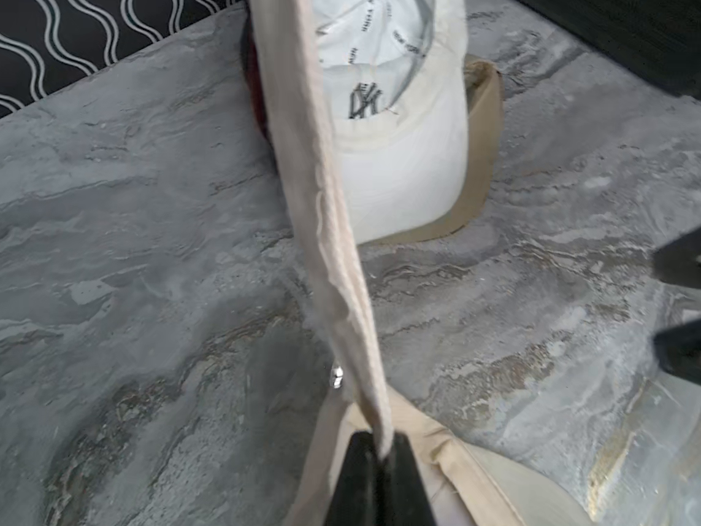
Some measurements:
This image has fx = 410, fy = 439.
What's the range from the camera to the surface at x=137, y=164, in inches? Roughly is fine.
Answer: Roughly 16 in from the viewpoint.
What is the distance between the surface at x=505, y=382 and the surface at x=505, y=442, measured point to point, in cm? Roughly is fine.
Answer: 4 cm or so.
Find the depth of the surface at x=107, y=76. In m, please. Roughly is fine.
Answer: 0.45 m or so.
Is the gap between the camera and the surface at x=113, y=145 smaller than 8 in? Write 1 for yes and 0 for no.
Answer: 0
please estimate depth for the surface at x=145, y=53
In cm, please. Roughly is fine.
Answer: Its depth is about 47 cm.
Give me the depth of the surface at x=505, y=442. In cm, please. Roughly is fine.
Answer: Around 32 cm.
